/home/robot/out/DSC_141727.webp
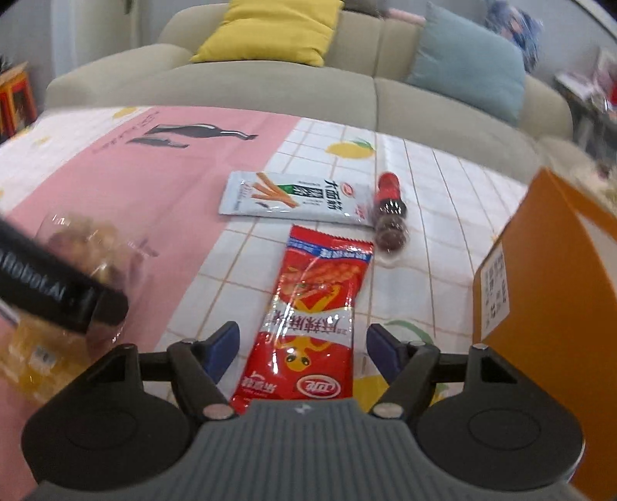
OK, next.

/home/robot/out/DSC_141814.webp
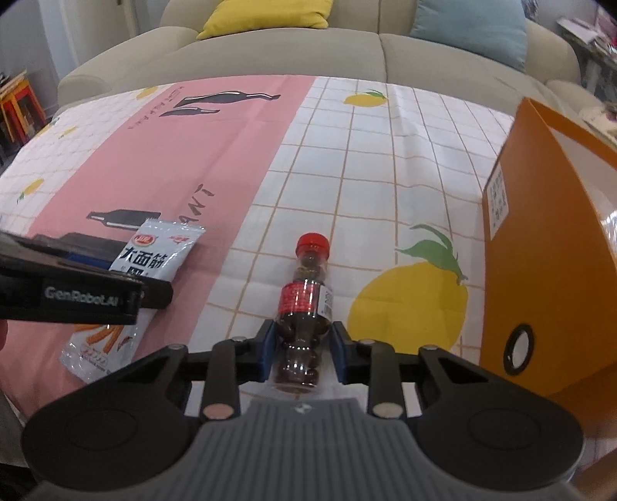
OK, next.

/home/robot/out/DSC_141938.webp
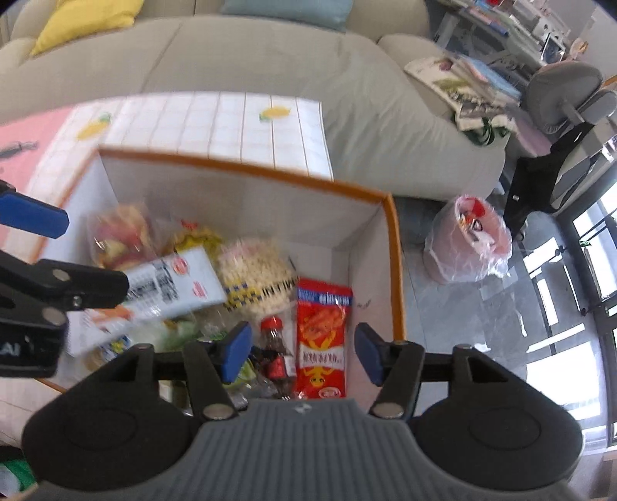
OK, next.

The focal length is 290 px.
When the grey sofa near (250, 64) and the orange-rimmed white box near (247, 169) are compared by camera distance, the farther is the grey sofa.
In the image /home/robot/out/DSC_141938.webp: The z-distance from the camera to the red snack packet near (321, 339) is 28 cm.
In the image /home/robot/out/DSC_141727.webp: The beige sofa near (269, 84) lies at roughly 54 cm from the camera.
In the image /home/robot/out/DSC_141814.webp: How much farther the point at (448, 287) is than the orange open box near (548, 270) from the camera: 8 cm.
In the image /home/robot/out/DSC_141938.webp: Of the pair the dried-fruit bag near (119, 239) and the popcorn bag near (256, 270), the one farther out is the popcorn bag.
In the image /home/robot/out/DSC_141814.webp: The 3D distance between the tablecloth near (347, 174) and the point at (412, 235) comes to 9 cm.
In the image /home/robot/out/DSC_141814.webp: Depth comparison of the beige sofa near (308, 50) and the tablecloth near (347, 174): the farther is the beige sofa.
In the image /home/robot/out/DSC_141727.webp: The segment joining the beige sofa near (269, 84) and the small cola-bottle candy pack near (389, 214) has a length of 49 cm.
